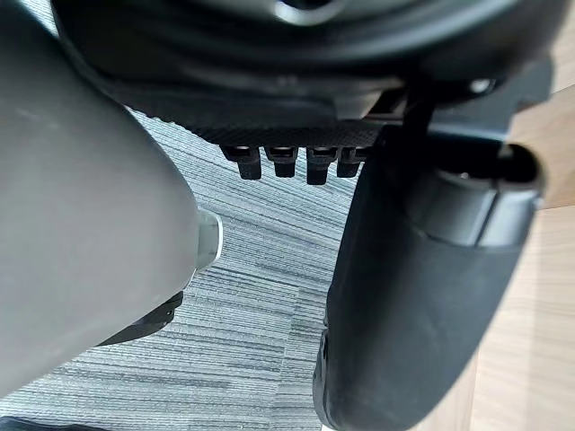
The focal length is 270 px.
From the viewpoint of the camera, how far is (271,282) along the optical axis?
1.776 ft

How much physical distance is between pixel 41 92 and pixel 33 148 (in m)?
0.011

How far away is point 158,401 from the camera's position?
1.451 feet

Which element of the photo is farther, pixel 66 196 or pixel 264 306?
pixel 264 306

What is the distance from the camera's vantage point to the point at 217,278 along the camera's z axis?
19.61 inches

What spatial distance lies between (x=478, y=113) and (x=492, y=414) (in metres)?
0.722

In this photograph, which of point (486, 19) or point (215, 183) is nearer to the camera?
point (486, 19)

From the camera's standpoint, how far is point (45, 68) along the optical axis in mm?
52

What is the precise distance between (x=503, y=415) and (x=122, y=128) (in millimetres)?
740

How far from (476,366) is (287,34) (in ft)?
2.485

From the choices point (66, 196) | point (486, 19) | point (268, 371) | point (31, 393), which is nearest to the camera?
point (486, 19)

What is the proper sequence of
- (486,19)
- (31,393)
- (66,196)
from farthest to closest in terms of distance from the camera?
1. (31,393)
2. (66,196)
3. (486,19)

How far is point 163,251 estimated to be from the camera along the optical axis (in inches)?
3.71

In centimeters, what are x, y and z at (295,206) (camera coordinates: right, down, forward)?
(-1.1, -4.7, 57.7)

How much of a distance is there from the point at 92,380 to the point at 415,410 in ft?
1.713

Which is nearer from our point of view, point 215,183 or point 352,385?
point 352,385

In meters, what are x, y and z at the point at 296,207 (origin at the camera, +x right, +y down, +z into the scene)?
(-0.010, -0.045, 0.577)

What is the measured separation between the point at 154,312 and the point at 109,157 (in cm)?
11.6

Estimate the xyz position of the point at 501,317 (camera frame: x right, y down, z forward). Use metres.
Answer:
(0.433, 0.191, 0.583)

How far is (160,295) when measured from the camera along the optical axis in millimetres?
102

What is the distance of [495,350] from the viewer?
572 millimetres

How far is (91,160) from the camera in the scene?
6.3 centimetres

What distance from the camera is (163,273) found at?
9.8cm
